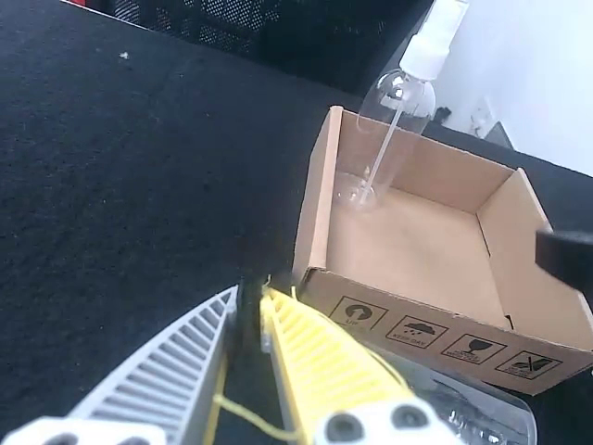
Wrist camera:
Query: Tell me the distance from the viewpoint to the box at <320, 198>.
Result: 227 millimetres
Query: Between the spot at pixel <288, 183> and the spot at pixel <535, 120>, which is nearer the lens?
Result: the spot at pixel <288, 183>
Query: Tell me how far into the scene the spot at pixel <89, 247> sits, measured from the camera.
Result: 233 millimetres
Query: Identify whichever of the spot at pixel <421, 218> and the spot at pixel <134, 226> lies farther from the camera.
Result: the spot at pixel <421, 218>
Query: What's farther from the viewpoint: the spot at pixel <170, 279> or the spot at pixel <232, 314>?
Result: the spot at pixel <170, 279>
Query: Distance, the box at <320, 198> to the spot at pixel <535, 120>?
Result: 1164 millimetres
